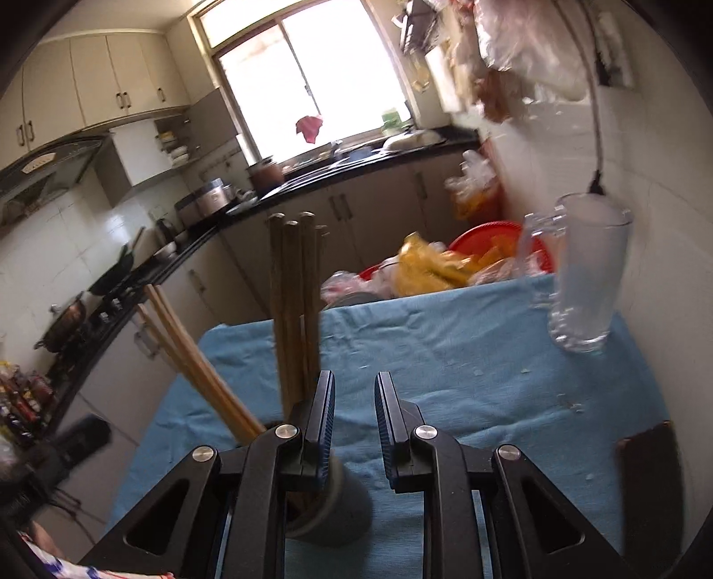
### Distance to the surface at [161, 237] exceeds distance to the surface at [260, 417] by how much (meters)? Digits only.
1.14

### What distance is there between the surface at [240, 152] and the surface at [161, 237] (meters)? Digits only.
0.80

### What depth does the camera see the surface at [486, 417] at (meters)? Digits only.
0.22

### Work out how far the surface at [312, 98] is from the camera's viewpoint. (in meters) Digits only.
1.40

